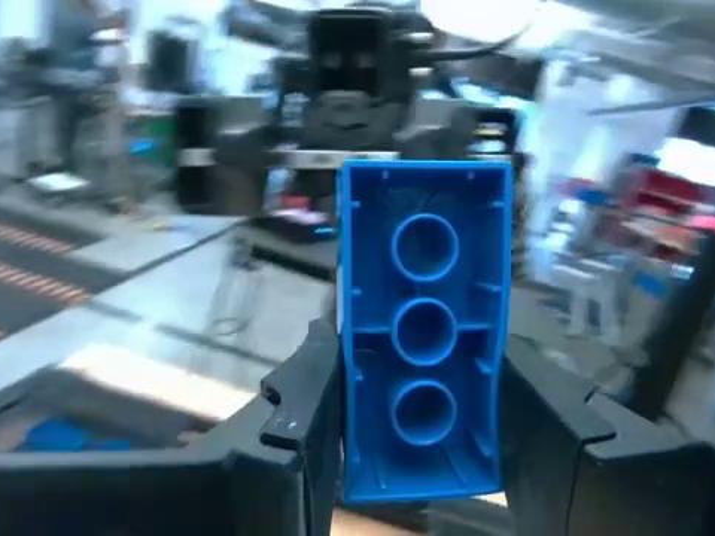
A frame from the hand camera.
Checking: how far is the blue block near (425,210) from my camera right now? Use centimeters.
Around 9.1 cm.
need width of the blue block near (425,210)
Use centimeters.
My estimate is 3.0 cm.
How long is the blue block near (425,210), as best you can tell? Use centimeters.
Estimated 6.2 cm.
